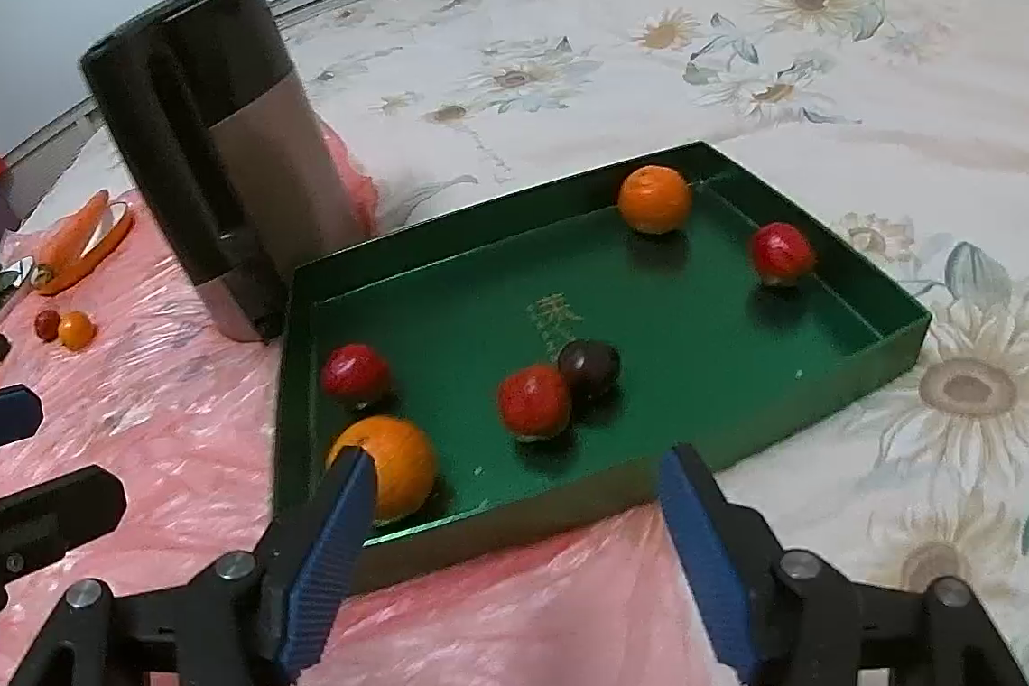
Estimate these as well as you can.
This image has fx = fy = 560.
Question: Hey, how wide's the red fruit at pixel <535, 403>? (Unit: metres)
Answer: 0.030 metres

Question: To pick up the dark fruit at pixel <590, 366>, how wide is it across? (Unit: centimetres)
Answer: 2.8 centimetres

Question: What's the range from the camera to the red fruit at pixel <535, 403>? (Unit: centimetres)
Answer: 22.5 centimetres

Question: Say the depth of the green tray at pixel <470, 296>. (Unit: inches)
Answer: 13.1 inches

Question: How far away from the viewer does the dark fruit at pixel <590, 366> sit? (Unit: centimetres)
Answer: 24.2 centimetres

